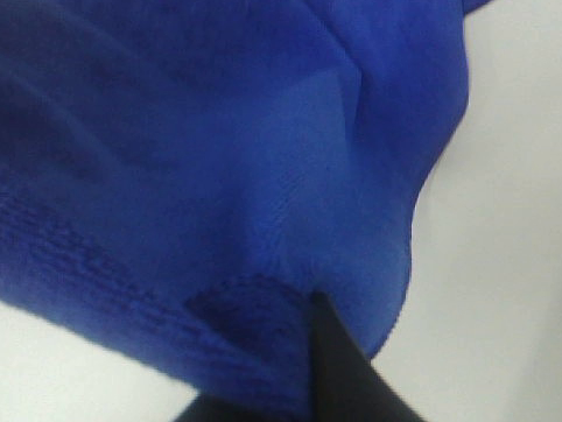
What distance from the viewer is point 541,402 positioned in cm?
37.5

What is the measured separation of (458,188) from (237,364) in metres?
0.324

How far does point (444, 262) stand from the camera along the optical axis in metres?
0.384

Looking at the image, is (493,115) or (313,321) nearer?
(313,321)

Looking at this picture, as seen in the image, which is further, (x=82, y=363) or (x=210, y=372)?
(x=82, y=363)

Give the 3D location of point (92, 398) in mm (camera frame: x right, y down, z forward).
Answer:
(-125, 124, 399)

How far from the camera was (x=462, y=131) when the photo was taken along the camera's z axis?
387mm

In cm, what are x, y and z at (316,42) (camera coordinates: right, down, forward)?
(2.3, -10.9, 37.3)

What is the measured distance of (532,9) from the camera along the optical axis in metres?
0.386

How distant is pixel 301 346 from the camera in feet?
0.316

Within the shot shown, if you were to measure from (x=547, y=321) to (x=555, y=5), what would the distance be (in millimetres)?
208

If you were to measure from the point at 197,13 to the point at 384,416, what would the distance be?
13.72 inches

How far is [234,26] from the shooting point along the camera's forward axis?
0.378 metres

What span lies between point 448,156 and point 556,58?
9.6 cm

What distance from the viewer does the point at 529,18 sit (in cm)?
38.6

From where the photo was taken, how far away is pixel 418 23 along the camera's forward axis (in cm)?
37.7

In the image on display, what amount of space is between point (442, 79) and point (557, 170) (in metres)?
0.096

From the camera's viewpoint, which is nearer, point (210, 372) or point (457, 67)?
point (210, 372)

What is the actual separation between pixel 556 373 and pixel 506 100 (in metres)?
0.178

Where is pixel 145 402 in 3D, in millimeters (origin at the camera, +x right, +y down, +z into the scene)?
(-90, 127, 396)

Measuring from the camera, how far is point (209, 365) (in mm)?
85
